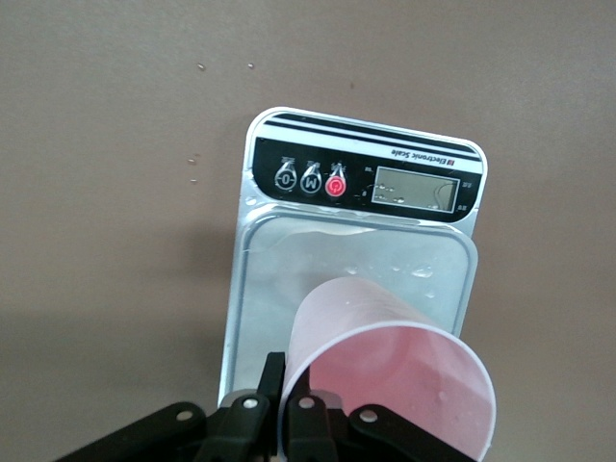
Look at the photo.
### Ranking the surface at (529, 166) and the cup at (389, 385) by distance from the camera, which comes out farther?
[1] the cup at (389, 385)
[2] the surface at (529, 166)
[2]

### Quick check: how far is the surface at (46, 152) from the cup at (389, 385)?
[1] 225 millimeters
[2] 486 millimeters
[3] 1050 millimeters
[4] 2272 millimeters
[1]

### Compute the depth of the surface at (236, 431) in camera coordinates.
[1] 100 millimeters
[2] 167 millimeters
[1]

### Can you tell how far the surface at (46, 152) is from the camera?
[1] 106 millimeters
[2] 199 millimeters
[2]

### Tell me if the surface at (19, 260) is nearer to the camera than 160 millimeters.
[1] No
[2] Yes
[1]

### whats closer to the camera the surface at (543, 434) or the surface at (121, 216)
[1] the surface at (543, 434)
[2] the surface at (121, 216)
[2]

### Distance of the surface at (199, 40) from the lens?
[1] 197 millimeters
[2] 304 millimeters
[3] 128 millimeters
[1]

